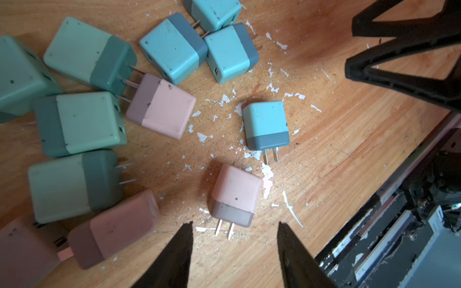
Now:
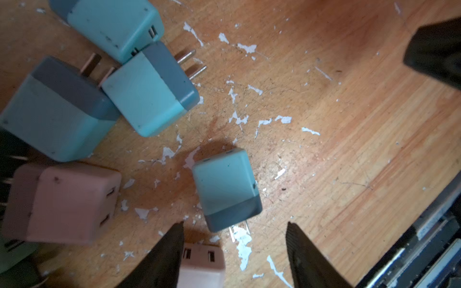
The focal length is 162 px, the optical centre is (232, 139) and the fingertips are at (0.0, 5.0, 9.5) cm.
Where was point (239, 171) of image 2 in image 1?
[279, 112]
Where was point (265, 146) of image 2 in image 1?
[287, 110]
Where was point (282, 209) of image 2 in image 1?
[295, 158]
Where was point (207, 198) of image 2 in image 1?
[258, 124]
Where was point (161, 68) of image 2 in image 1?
[242, 37]
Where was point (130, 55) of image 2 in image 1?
[220, 27]
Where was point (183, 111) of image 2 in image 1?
[246, 69]
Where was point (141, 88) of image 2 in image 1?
[228, 45]
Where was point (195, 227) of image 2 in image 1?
[236, 157]
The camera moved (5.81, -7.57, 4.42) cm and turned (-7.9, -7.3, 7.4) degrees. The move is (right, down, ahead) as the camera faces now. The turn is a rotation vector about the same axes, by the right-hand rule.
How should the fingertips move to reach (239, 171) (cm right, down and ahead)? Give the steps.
Same point in image 1: (279, 112)
Lens distortion: small
Without the rotation = (279, 112) rotated by (7.9, 7.3, -7.4) degrees = (299, 79)
Disparity in y = 79 − 171 = -92 px
Pixels from centre = 79 − 139 = -60 px
Depth = (focal length × move down − pixels from centre × move ahead) / disparity = (162 × (-7.57) − (-60) × 4.42) / (-92) = (-1226.34 − (-265.2)) / (-92) = -961.14 / (-92) = 10.4 cm
Right of the camera = (x − centre x) × depth / focal length = (239 − 232) × 10.4 / 162 = 0.4 cm
Down from the camera = (y − centre y) × depth / focal length = (171 − 139) × 10.4 / 162 = 2.1 cm
From the fingertips = (right, down, depth) − fingertips = (0.4, 2.1, 10.4) − (0.0, 5.0, 9.5) = (0.4, -2.9, 0.9) cm
Between the fingers? no
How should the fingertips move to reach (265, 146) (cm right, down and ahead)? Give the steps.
Same point in image 1: (287, 110)
Lens distortion: small
Without the rotation = (287, 110) rotated by (7.9, 7.3, -7.4) degrees = (308, 75)
Disparity in y = 75 − 146 = -71 px
Pixels from centre = 75 − 139 = -64 px
Depth = (focal length × move down − pixels from centre × move ahead) / disparity = (162 × (-7.57) − (-64) × 4.42) / (-71) = (-1226.34 − (-282.88)) / (-71) = -943.46 / (-71) = 13.3 cm
Right of the camera = (x − centre x) × depth / focal length = (265 − 232) × 13.3 / 162 = 2.7 cm
Down from the camera = (y − centre y) × depth / focal length = (146 − 139) × 13.3 / 162 = 0.6 cm
From the fingertips = (right, down, depth) − fingertips = (2.7, 0.6, 13.3) − (0.0, 5.0, 9.5) = (2.7, -4.4, 3.8) cm
Between the fingers? no
